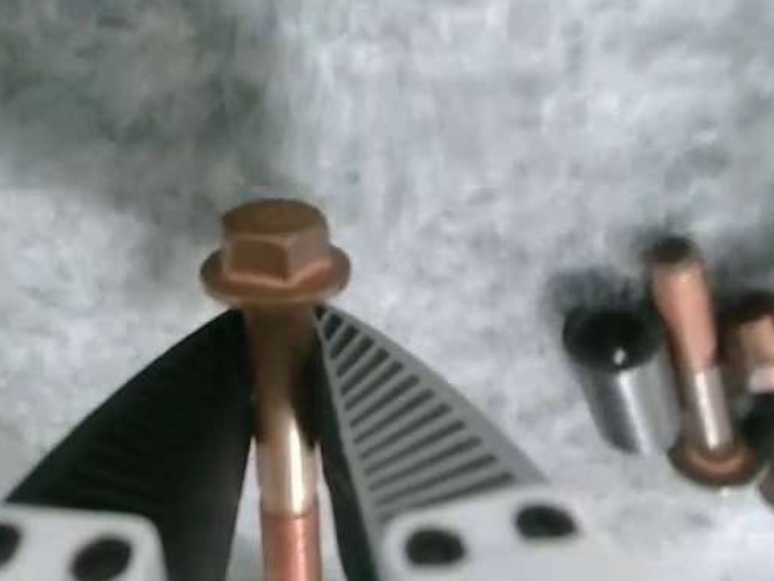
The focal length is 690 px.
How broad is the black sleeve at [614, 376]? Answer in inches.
Approx. 0.7 in.
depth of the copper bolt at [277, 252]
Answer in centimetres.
Approx. 10.0 cm.
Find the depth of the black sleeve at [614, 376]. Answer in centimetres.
Approx. 12.7 cm.
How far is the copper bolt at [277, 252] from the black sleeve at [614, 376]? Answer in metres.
Approx. 0.070 m.
